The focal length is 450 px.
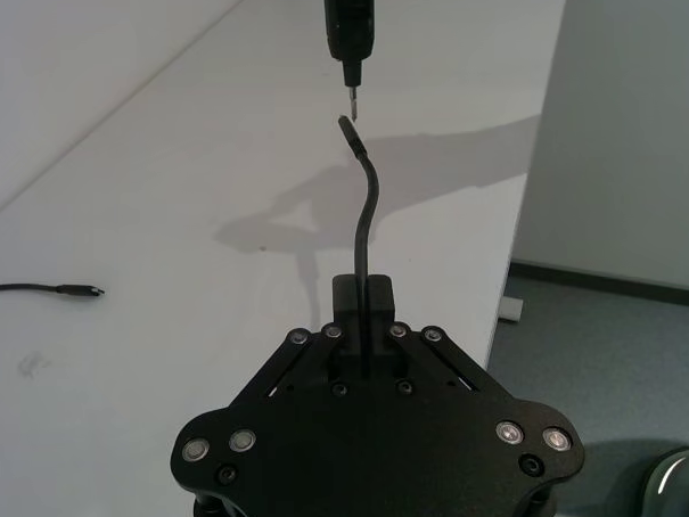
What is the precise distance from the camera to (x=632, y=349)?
1047 millimetres

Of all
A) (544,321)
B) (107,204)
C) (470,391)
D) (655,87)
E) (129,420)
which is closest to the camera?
(470,391)

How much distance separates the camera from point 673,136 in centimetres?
80.7

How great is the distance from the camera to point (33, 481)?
0.246 metres

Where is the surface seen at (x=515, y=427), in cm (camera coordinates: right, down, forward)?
(4.1, 4.0, 10.5)

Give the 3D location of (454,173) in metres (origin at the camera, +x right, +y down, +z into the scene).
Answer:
(0.090, -0.069, 0.365)

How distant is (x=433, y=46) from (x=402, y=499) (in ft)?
1.695

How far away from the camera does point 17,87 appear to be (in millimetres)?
417

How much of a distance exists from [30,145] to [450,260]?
1.367 feet

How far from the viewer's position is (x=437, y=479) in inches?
3.65

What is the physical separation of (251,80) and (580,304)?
0.996 m

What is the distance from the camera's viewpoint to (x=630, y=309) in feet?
3.650

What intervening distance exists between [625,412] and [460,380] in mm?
1047

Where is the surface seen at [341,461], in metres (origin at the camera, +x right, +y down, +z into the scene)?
(-0.001, 0.044, 0.097)

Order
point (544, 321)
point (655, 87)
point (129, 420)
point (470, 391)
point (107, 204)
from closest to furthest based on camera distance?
point (470, 391), point (129, 420), point (107, 204), point (655, 87), point (544, 321)

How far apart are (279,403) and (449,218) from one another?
251 mm

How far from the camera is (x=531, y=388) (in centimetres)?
101.4

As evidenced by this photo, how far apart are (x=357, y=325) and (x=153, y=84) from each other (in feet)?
1.704

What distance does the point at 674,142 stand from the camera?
2.671 ft

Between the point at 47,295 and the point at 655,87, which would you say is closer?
the point at 47,295

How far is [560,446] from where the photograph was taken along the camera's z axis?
0.331ft

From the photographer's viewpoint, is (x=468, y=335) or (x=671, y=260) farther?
(x=671, y=260)
